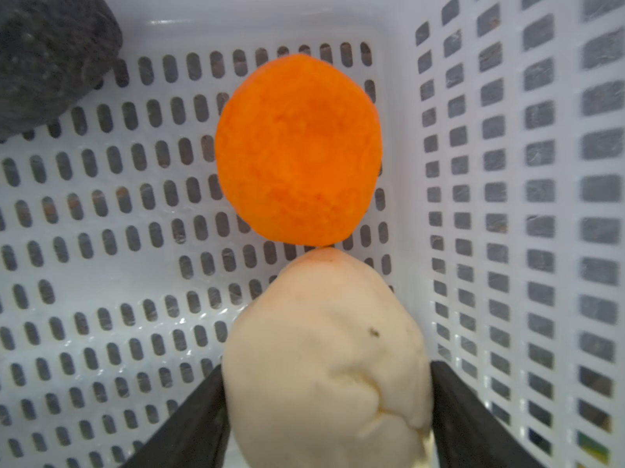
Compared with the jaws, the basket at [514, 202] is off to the right.
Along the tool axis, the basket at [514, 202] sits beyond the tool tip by 1.4cm.
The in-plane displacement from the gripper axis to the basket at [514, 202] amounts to 5.9cm to the right and 5.9cm up.
